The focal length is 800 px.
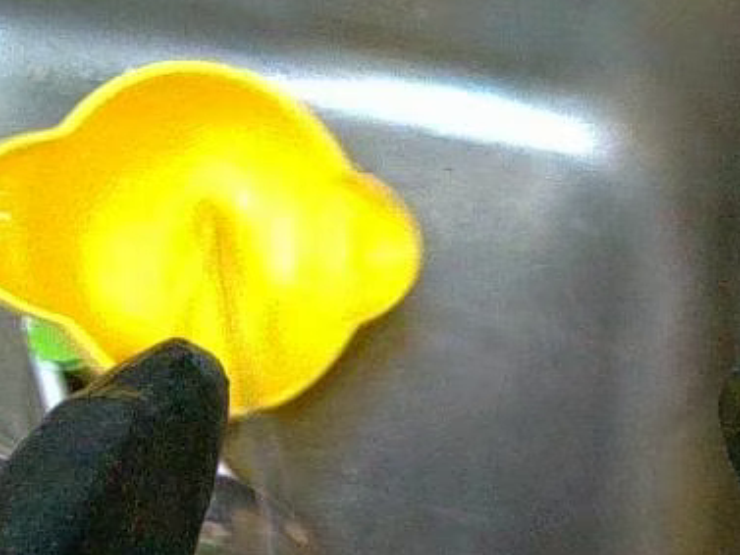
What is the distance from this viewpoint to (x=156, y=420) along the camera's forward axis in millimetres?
78

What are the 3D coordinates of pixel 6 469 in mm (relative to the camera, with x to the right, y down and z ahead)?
(-31, 17, 67)

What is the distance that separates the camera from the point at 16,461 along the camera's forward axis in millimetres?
68

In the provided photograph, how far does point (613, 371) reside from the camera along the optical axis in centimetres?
20.7

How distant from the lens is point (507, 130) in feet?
0.847

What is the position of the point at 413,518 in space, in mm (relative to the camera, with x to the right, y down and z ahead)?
(11, 61, 193)

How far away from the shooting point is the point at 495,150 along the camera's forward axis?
0.845 ft

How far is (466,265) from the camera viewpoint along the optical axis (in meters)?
0.241

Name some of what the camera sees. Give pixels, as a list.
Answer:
- sink (562, 363)

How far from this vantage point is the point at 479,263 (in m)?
0.240

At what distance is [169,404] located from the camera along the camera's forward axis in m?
0.082

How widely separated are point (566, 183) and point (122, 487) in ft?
0.661
